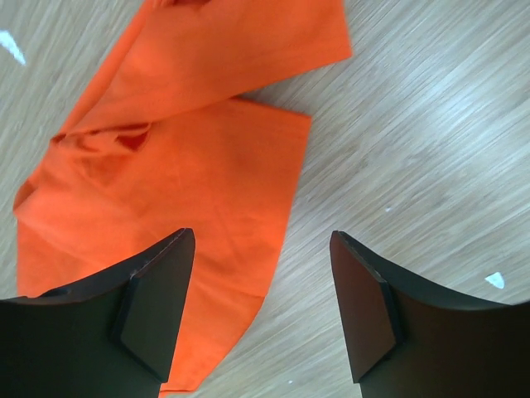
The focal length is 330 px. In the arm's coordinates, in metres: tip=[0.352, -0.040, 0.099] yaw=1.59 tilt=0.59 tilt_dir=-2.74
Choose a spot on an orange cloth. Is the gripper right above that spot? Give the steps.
Orange cloth: pixel (157, 152)
Going straight down, the gripper lands at: (290, 189)
Error right in the image ≈ -0.086 m
Error up in the image ≈ 0.024 m
Image right, in the arm's axes = (cos(yaw), sin(yaw)) = (cos(1.59), sin(1.59)) = (-0.019, 1.000)
Image up, in the arm's axes = (-sin(yaw), cos(yaw)) = (-1.000, -0.019)
Move = error right × image right + error up × image up = -0.086 × (-0.019, 1.000) + 0.024 × (-1.000, -0.019) = (-0.022, -0.086) m
Target = tip + move = (0.352, -0.040) + (-0.022, -0.086) = (0.330, -0.126) m
Distance to move = √((-0.022)² + (-0.086)²) = 0.089 m
Lined up (within 0.02 m)? 0.089 ≥ 0.02, so no
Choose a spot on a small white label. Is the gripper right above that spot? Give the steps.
Small white label: pixel (495, 278)
Going straight down, the gripper lands at: (290, 189)
Error right in the image ≈ 0.142 m
Error up in the image ≈ -0.055 m
Image right, in the arm's axes = (cos(yaw), sin(yaw)) = (cos(1.59), sin(1.59)) = (-0.019, 1.000)
Image up, in the arm's axes = (-sin(yaw), cos(yaw)) = (-1.000, -0.019)
Move = error right × image right + error up × image up = 0.142 × (-0.019, 1.000) + (-0.055) × (-1.000, -0.019) = (0.052, 0.143) m
Target = tip + move = (0.352, -0.040) + (0.052, 0.143) = (0.404, 0.103) m
Distance to move = √(0.052² + 0.143²) = 0.152 m
Lined up (within 0.02 m)? 0.152 ≥ 0.02, so no
